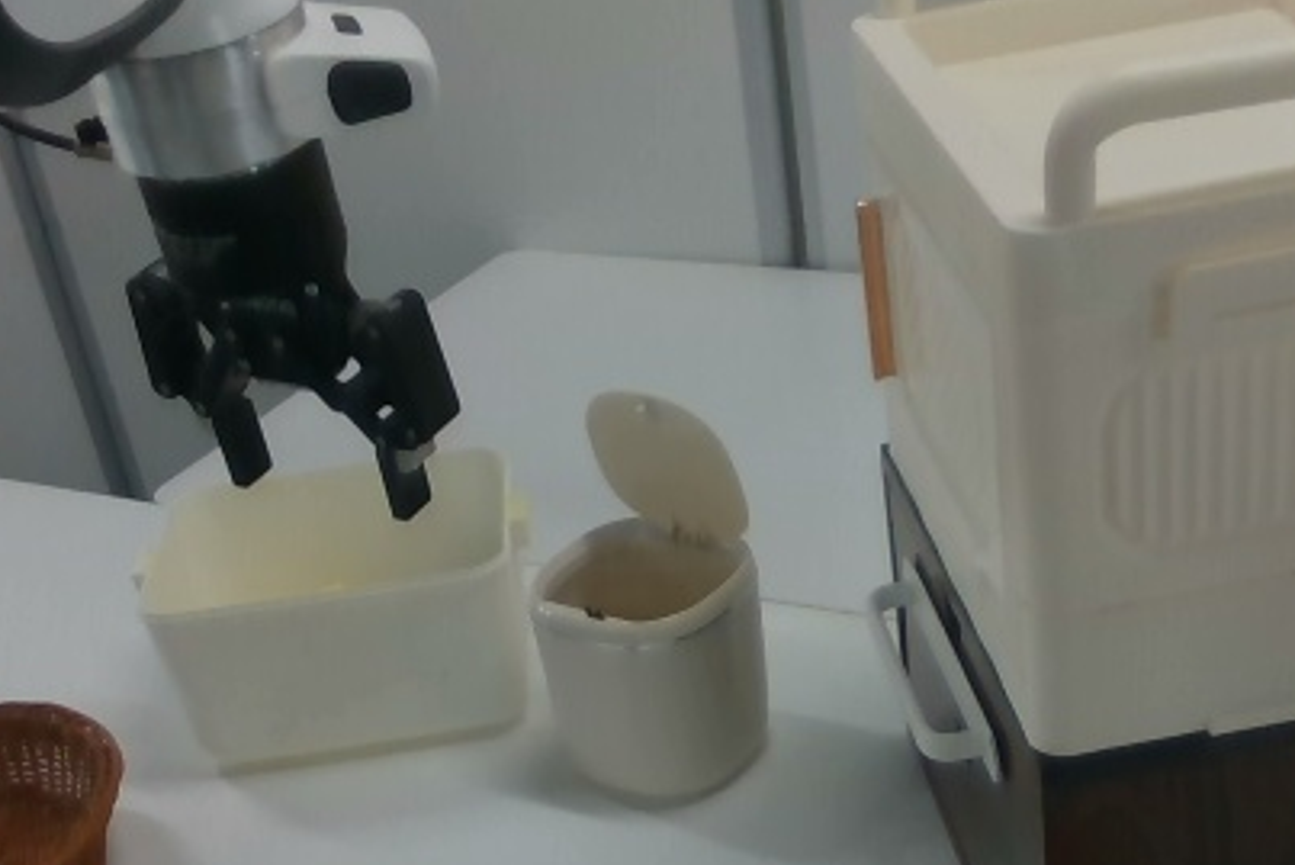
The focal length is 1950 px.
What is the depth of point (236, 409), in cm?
87.9
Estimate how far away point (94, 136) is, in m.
0.758
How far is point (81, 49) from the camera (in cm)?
65.1
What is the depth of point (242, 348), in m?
0.826
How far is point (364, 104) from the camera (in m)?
0.754
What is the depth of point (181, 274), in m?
0.784
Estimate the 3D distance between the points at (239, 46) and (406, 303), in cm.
12.0
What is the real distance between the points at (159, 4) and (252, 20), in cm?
5.0
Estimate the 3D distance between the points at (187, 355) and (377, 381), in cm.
11.2
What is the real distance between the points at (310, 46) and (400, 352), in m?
0.122
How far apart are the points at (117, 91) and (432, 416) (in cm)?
17.5
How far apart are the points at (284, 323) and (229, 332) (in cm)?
2.6
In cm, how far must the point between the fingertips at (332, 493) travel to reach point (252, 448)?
4.6
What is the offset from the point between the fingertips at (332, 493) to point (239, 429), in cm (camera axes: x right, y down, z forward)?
-4.2, -2.9, 0.0
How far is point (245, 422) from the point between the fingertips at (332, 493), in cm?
5.2
